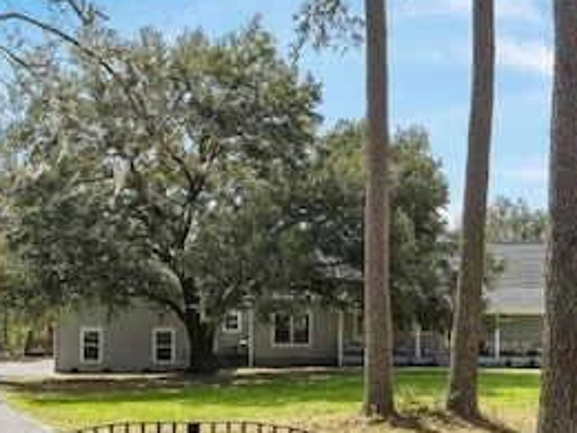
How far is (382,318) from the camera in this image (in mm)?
17309

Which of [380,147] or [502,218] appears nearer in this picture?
[380,147]

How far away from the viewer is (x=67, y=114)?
10.6 metres

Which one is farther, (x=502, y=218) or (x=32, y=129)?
(x=502, y=218)

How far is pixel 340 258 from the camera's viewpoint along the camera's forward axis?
1225 inches

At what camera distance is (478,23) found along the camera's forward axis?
17.1 meters

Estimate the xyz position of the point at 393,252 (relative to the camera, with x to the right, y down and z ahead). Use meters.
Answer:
(3.05, 1.03, 29.73)

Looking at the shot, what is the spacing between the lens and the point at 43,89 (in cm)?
1079

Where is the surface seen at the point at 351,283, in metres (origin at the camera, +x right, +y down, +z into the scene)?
(1.94, 2.02, 31.36)

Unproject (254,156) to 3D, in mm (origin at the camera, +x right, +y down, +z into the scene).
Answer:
(-1010, -1823, 31890)

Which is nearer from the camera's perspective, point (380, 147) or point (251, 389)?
point (380, 147)

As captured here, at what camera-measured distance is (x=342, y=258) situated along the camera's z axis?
31.1 metres

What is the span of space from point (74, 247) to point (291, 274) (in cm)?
605

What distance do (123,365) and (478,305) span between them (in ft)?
74.2

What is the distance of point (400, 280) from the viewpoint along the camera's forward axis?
29796 millimetres

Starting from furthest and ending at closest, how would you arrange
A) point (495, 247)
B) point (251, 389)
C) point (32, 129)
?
point (495, 247) > point (251, 389) > point (32, 129)

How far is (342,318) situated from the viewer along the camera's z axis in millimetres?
38662

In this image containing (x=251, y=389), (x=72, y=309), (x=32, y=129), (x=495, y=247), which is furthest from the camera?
(x=495, y=247)

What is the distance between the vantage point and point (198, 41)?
32075 mm

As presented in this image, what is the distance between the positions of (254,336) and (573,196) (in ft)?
93.8

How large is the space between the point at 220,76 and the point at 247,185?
3.73 meters

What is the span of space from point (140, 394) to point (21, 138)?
15153 millimetres

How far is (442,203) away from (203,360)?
9.28 metres
